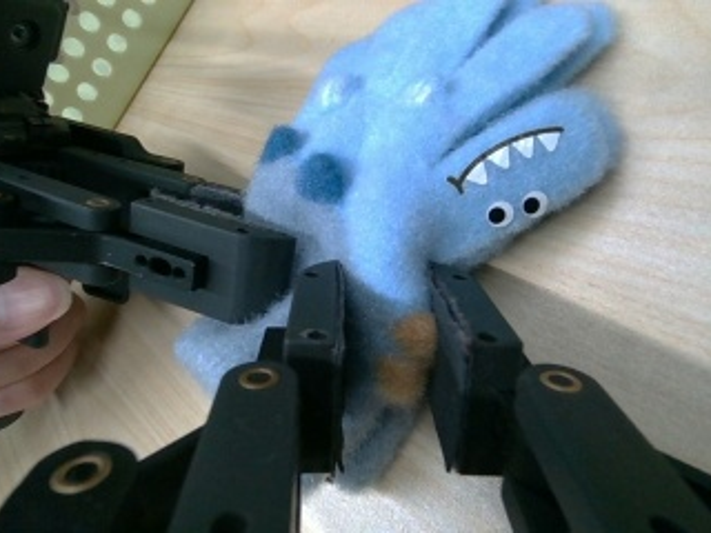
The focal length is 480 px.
How far from the camera would you say the spot at pixel (x=94, y=172) is? In centimetres, please. Answer in JSON. -> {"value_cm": 14.9}
Report the depth difference of the spot at pixel (x=241, y=52) with respect to the spot at pixel (x=412, y=498). In centimetres, please. Answer in JSON. -> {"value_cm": 11.1}
I'd like the distance from the camera to the spot at pixel (x=263, y=380). In centimetres, please. Answer in JSON. -> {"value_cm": 6.6}
What's the z-distance of the spot at pixel (x=498, y=398) from the camera? In centimetres, please. Answer in JSON. -> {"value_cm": 7.1}
What's the depth of the spot at pixel (x=574, y=43) in this frame? In centimetres, please. Answer in JSON. -> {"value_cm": 11.1}
Let me know the depth of the spot at pixel (x=181, y=207). In centimetres, please. Answer in JSON. -> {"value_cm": 11.3}
Could you work out the distance between the spot at pixel (x=181, y=207) and the spot at pixel (x=412, y=498)? In centimetres, please. Answer in JSON. -> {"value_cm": 8.4}
